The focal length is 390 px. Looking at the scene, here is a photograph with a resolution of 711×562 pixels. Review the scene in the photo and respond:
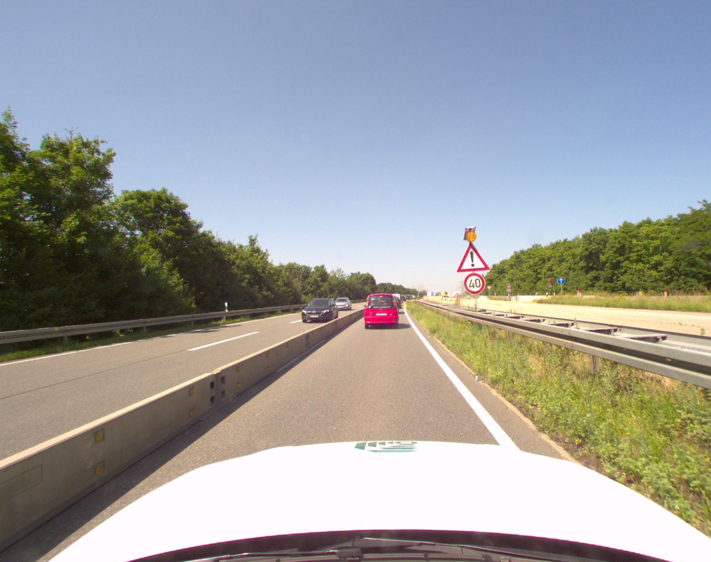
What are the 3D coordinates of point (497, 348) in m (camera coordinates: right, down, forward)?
(3.30, 1.54, 8.65)

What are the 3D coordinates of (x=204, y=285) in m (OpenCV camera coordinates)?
(-10.66, 0.38, 28.44)

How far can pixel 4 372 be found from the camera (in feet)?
29.8

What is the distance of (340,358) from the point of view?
969 cm

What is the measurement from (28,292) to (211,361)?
8537 millimetres

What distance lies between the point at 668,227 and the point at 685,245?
5473mm

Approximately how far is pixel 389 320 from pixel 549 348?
1147 cm

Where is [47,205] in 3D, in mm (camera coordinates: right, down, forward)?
(-13723, -3316, 18442)

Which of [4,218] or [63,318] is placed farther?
[63,318]

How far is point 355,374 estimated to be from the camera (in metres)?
7.59

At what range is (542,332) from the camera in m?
6.48

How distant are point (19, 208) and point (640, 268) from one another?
54311mm

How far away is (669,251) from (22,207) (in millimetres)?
56554

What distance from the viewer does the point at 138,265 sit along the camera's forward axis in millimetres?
19800

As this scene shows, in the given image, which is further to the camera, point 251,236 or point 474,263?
point 251,236

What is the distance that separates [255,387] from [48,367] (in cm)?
623

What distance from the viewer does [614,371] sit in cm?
458

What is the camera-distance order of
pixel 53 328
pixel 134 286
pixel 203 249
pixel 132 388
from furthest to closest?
pixel 203 249 → pixel 134 286 → pixel 53 328 → pixel 132 388

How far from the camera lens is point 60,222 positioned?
16701 millimetres

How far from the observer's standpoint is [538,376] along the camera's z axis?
5589 mm

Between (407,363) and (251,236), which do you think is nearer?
(407,363)

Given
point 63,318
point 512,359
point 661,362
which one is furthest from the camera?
point 63,318

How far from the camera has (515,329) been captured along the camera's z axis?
7.76m
